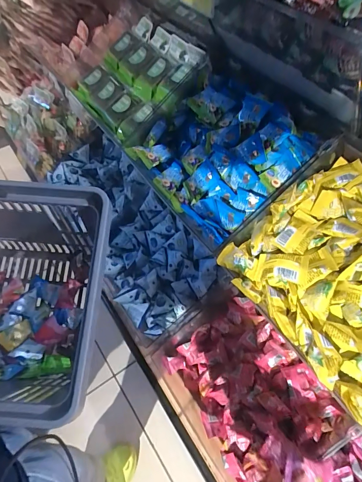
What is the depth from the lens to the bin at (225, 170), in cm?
53.9
